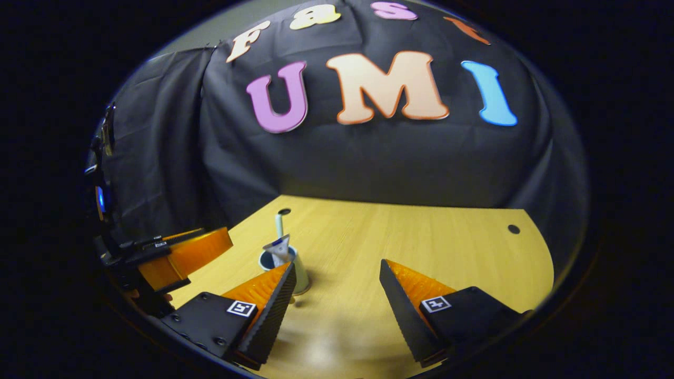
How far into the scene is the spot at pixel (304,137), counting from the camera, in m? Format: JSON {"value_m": 0.583}
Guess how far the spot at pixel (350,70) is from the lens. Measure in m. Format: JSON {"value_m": 0.410}
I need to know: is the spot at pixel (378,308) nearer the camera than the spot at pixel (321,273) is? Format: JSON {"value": true}
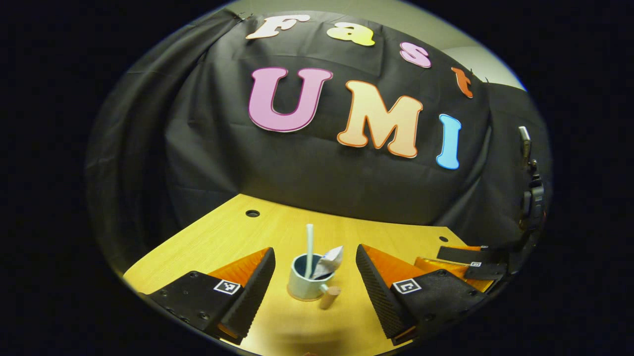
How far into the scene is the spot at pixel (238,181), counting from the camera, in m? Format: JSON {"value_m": 0.629}
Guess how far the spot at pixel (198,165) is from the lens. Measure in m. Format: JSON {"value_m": 0.536}
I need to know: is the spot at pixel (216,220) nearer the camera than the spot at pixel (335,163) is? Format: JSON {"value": true}
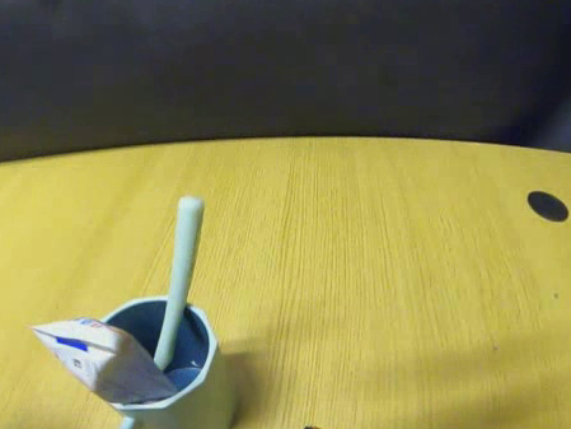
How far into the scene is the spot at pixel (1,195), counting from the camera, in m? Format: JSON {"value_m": 0.526}
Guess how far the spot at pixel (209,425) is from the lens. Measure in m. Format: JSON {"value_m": 0.213}
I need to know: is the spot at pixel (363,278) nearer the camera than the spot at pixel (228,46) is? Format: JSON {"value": true}
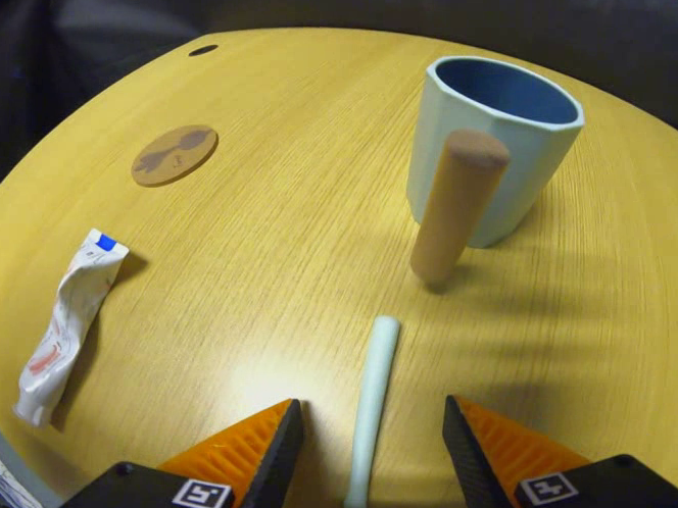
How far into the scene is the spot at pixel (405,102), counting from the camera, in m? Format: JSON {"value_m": 0.281}
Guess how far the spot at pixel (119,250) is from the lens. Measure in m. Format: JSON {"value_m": 0.187}
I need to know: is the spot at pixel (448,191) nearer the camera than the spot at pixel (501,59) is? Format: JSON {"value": true}
